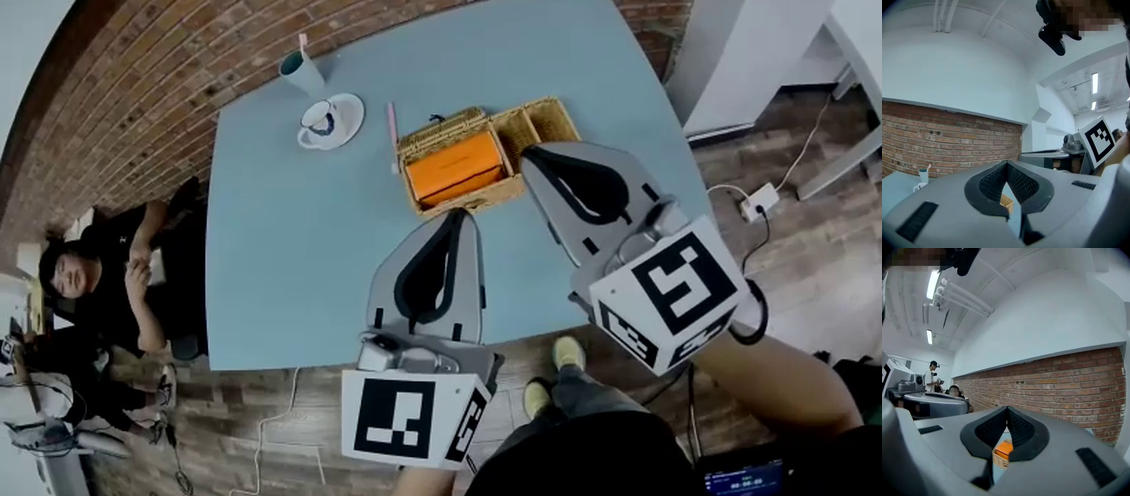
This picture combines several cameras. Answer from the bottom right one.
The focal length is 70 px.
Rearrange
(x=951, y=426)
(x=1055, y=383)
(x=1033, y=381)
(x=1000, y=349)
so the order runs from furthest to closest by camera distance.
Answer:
(x=1000, y=349) > (x=1033, y=381) > (x=1055, y=383) > (x=951, y=426)

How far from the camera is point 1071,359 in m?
0.52

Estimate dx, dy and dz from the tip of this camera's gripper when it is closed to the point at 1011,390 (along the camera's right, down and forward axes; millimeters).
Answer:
(73, 187, 810)

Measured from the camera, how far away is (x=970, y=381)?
6.081 feet

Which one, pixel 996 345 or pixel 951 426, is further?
pixel 996 345

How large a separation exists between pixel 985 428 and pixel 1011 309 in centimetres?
140.3

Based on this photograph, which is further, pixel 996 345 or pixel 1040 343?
pixel 996 345

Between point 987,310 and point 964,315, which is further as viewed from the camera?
point 964,315

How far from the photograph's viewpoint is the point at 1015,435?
0.247 ft

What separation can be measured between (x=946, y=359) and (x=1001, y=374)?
4.52 metres

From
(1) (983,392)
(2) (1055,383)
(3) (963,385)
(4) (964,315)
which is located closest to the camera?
(2) (1055,383)

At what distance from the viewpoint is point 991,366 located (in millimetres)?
1054

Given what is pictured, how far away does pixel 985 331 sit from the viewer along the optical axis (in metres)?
1.43

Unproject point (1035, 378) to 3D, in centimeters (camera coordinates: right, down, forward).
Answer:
(31.1, 6.9, 72.8)

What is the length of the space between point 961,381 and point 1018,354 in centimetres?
249.1

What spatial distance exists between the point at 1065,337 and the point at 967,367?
200.4cm

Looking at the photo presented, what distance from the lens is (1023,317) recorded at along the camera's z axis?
777mm

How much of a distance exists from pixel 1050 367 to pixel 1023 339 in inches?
16.10

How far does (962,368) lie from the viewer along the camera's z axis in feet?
6.95

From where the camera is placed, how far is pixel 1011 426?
86mm

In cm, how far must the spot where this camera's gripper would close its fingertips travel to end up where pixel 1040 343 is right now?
67.2

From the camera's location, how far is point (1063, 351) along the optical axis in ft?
1.55

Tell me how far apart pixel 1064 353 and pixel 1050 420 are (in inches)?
26.39

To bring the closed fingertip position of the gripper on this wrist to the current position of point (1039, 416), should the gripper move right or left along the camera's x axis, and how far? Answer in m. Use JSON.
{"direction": "right", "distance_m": 0.040}

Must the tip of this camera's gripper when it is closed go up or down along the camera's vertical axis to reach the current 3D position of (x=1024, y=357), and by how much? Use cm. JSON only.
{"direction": "up", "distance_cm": 20.0}

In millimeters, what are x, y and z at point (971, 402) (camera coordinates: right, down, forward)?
(-852, 752, 1665)

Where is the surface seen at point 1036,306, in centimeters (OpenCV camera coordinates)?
(36.5, -79.6, 66.2)
